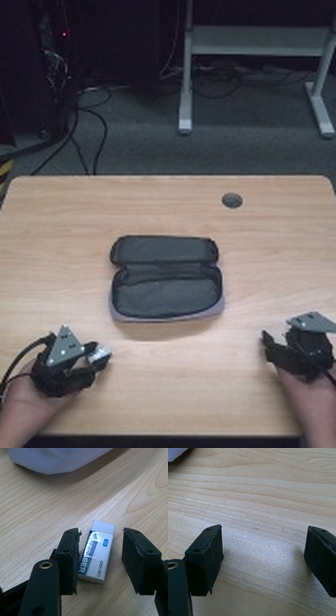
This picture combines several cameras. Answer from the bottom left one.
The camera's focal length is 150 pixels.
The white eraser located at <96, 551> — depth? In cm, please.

From where the picture was taken, the white eraser located at <96, 551> is about 10.5 centimetres away.

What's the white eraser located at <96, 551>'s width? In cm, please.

The width of the white eraser located at <96, 551> is 1.8 centimetres.

